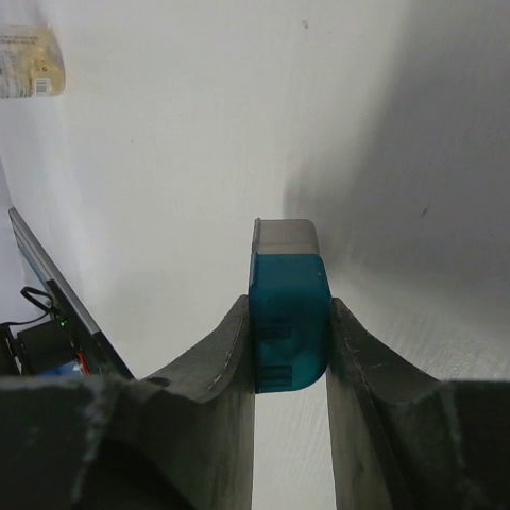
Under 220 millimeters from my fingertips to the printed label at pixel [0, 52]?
nope
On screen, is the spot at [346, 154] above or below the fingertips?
In the 2D image, the spot at [346, 154] is above the fingertips.
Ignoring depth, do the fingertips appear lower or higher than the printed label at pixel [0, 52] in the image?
In the image, the fingertips appear lower than the printed label at pixel [0, 52].
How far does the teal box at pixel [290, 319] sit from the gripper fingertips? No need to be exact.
3 centimeters from the fingertips.
